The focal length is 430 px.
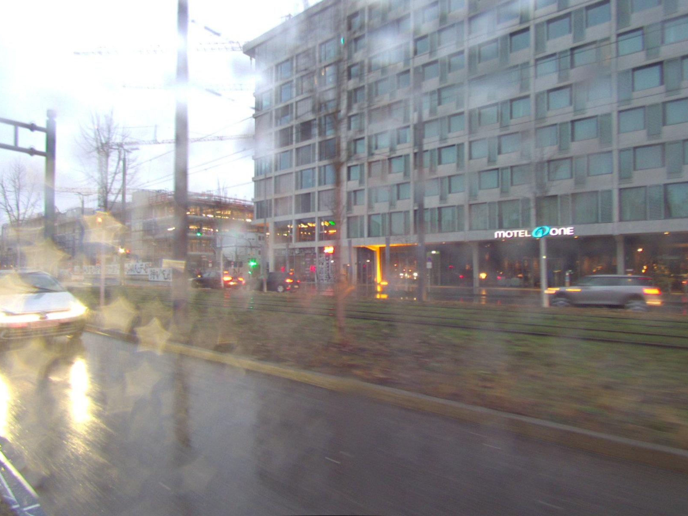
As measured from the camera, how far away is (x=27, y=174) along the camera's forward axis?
66.8 ft

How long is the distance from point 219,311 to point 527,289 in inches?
1233

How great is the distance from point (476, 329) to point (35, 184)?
850 inches

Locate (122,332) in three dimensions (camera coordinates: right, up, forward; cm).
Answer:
(-477, -155, 916)

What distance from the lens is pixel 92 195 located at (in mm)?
13861

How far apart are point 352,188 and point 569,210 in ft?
73.2

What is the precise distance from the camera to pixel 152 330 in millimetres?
9382

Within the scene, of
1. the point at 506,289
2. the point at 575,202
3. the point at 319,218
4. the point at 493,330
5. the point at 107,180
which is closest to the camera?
the point at 493,330

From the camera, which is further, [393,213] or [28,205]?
[393,213]

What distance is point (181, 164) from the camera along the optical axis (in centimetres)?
1021

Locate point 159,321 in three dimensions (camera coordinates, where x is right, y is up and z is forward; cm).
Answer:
(-477, -161, 1102)

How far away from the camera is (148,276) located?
231 ft

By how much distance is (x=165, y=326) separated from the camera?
32.6 feet

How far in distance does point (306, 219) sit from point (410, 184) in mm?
16980

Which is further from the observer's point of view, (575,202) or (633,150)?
(575,202)

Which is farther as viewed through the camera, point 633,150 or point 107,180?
point 633,150

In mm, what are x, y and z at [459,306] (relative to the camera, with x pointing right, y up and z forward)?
(4204, -1723, 15761)

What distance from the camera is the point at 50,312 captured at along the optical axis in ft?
28.4

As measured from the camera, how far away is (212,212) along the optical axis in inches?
1115

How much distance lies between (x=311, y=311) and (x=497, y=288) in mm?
29901

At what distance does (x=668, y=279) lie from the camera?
3150 cm

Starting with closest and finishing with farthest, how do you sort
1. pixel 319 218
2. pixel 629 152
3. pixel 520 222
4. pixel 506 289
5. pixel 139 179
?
pixel 139 179 < pixel 629 152 < pixel 520 222 < pixel 506 289 < pixel 319 218

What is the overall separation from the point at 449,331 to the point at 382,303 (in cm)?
858
